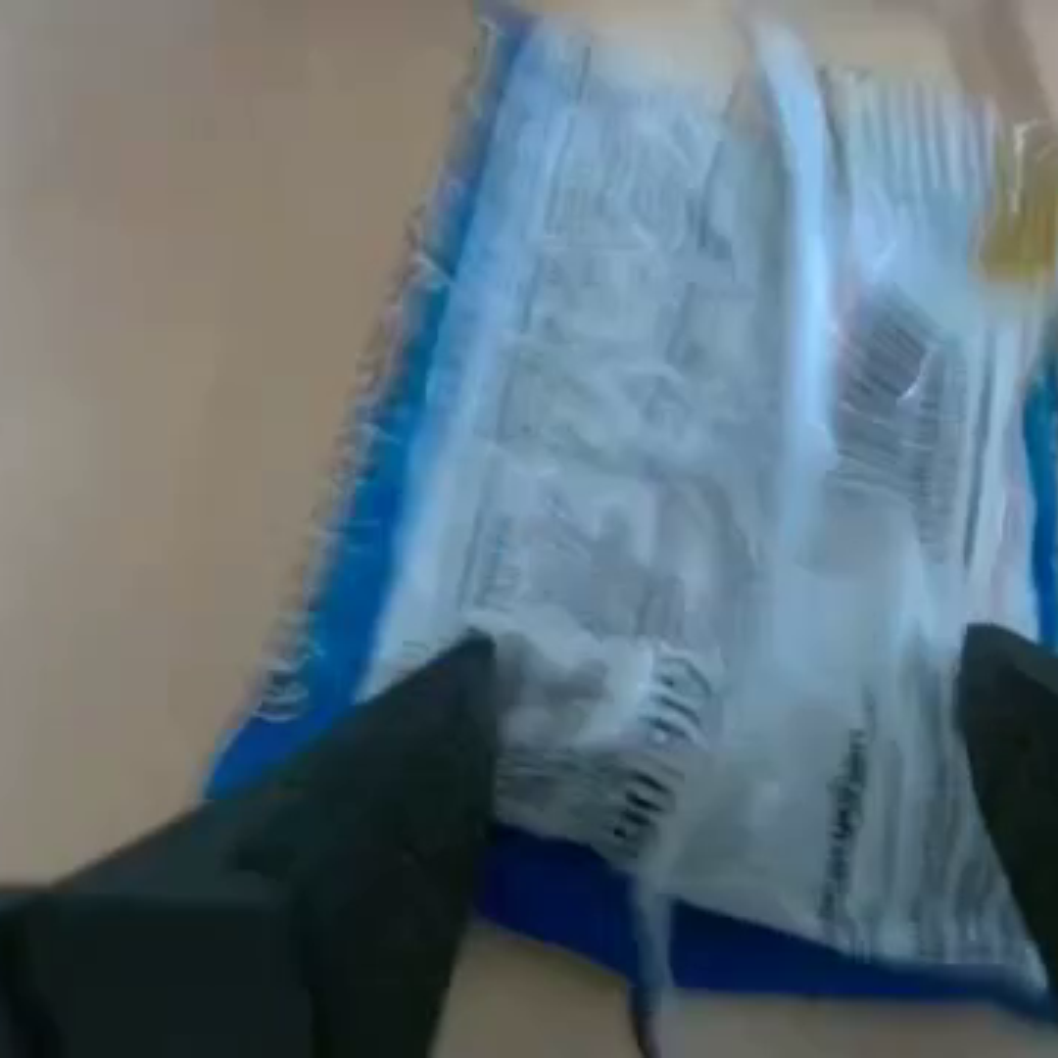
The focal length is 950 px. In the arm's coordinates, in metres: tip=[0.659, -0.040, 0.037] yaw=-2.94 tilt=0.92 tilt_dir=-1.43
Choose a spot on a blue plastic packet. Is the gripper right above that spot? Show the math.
Blue plastic packet: at (724, 504)
Where the gripper would land: (722, 718)
Offset right in the image ≈ 0.001 m
Offset up in the image ≈ 0.031 m
Image right, in the arm's axes = (cos(yaw), sin(yaw)) = (cos(-2.94), sin(-2.94)) = (-0.980, -0.200)
Image up, in the arm's axes = (-sin(yaw), cos(yaw)) = (0.200, -0.980)
Move = offset right · image right + offset up · image up = 0.001 · (-0.980, -0.200) + 0.031 · (0.200, -0.980) = (0.005, -0.031) m
New position = tip + move = (0.659, -0.040) + (0.005, -0.031) = (0.664, -0.071) m
Length of the move = √(0.005² + (-0.031)²) = 0.031 m
Lined up (within 0.02 m)? 0.031 ≥ 0.02, so no
